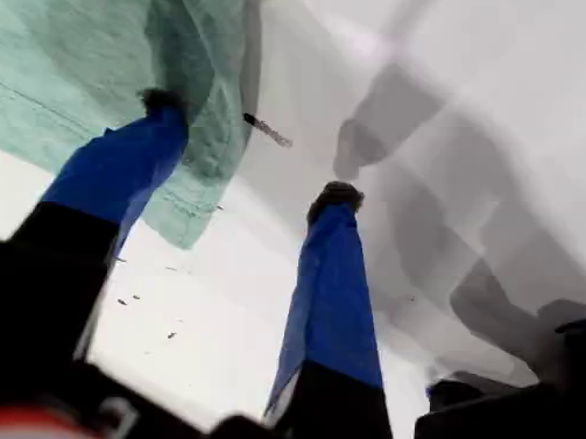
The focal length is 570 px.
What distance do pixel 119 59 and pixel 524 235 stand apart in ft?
0.426

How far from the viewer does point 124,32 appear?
0.161 m

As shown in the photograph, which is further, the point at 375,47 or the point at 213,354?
the point at 213,354

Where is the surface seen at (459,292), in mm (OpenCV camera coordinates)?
(57, 25, 193)

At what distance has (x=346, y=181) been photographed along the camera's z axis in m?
0.173

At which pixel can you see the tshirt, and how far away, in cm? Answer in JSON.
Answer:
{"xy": [69, 41], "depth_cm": 16.8}

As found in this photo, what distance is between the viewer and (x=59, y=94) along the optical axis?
0.604ft

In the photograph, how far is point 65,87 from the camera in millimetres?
181

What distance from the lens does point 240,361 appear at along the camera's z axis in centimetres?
25.4

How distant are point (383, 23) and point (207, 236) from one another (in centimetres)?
10.0

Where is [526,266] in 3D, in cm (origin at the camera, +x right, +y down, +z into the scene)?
(7.4, 1.5, 17.9)

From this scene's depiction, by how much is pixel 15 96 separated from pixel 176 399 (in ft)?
0.561

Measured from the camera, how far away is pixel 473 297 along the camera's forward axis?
0.193m

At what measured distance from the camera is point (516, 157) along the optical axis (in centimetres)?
15.5

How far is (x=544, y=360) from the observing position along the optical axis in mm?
207

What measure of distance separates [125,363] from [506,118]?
0.213m

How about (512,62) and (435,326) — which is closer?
(512,62)
